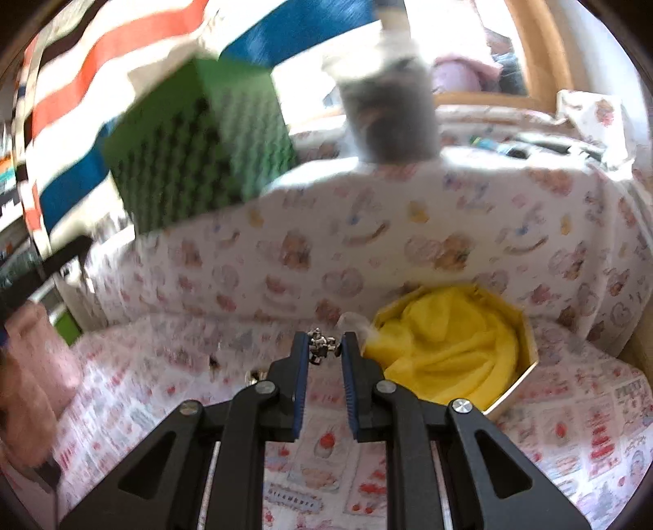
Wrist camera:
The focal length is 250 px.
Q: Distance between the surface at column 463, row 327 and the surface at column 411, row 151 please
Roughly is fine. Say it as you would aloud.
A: fourteen centimetres
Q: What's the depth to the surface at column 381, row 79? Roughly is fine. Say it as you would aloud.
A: thirteen centimetres
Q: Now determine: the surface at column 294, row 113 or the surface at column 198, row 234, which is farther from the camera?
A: the surface at column 294, row 113
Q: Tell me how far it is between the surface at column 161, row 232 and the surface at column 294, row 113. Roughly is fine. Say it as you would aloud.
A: twenty-two centimetres
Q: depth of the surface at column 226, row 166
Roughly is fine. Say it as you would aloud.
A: sixteen centimetres
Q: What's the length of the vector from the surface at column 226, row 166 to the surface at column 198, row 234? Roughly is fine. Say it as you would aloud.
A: ten centimetres
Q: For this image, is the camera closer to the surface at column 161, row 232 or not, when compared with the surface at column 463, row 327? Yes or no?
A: no
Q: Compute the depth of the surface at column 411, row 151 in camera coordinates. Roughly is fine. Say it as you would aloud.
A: sixteen centimetres
